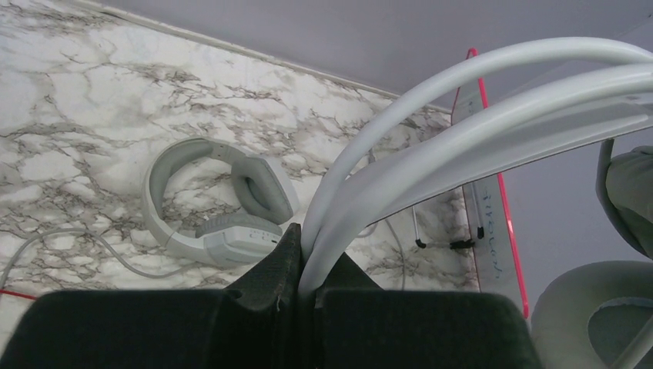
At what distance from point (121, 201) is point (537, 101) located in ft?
1.659

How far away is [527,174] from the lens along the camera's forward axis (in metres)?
0.770

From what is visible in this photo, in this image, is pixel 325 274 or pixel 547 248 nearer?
pixel 325 274

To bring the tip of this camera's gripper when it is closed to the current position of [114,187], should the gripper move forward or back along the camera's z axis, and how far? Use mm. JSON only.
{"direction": "forward", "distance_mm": 303}

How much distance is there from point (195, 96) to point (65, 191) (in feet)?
0.752

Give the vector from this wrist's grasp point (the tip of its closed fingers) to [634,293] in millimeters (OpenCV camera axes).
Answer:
(150, 30, 6)

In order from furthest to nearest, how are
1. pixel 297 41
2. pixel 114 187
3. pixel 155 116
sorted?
pixel 297 41
pixel 155 116
pixel 114 187

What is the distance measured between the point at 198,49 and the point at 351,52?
0.924ft

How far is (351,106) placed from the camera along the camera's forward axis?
2.314ft

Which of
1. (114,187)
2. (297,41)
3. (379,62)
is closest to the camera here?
(114,187)

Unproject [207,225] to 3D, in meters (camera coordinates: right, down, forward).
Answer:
(-0.157, 0.048, 0.429)

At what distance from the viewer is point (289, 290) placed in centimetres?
7.7

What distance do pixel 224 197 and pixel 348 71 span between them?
1.245 feet

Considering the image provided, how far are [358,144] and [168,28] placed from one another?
0.591m

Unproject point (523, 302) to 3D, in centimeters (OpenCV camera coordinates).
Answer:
(25.9, 15.3, 44.1)

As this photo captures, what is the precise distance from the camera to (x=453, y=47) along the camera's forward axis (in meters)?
0.647

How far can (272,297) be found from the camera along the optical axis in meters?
0.068

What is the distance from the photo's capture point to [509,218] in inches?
18.24

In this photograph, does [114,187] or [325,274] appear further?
[114,187]

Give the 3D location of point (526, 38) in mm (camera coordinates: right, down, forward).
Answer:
(377, -288, 631)

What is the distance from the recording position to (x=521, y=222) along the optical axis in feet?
2.529

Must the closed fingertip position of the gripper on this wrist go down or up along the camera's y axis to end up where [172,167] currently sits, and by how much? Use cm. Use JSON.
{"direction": "up", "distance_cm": 4.8}

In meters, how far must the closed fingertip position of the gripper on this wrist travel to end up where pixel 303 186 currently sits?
0.451

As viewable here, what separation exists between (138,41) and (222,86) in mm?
141

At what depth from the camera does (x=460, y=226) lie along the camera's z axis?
0.769 metres

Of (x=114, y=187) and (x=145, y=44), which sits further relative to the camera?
(x=145, y=44)

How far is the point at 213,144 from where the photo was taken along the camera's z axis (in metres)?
0.507
